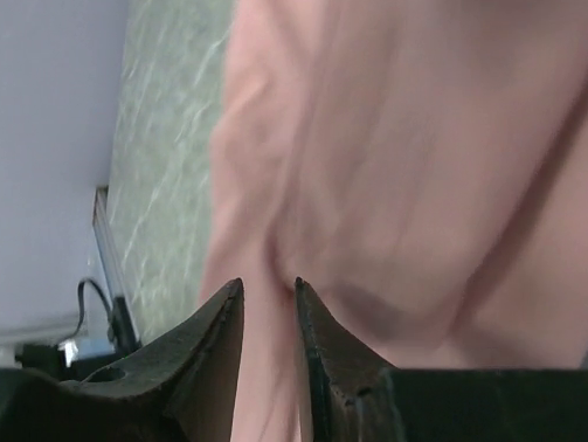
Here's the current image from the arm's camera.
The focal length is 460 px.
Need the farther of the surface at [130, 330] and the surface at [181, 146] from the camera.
The surface at [130, 330].
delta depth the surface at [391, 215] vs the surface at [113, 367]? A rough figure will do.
9 centimeters.
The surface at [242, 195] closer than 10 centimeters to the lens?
No.
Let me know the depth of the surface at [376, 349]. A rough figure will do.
18 centimeters.
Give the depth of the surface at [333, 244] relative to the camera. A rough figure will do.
20 centimeters.
